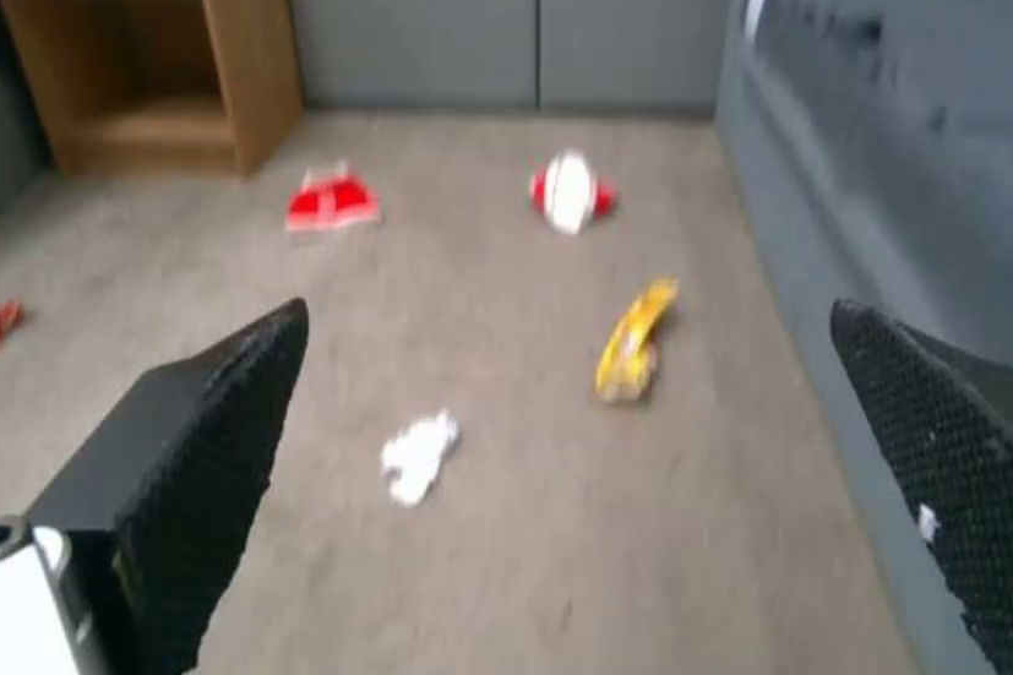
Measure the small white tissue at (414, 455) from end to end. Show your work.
Real size: about 10.5 cm
Edge pixels: (390, 493), (443, 411)
Apparent size = sqrt((443 - 390)^2 + (493 - 411)^2) = 98 px
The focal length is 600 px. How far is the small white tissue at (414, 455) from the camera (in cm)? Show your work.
Distance = focal length * real size / apparent size = 600 * 10.5 / 98 = 64.3 cm
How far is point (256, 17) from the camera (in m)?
1.168
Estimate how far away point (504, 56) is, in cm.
135.9
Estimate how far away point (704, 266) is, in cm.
92.6
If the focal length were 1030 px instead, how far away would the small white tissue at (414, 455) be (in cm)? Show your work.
Distance = focal length * real size / apparent size = 1030 * 10.5 / 98 = 110.4 cm
